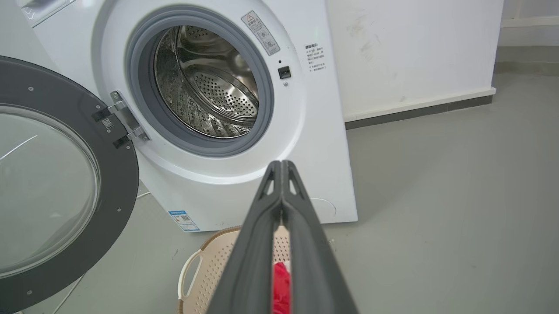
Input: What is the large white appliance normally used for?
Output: It is normally used for washing clothes.
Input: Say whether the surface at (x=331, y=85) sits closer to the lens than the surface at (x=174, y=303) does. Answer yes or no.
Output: Yes
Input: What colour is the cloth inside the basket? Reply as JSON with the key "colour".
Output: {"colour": "red"}
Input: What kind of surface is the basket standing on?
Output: A smooth grey floor
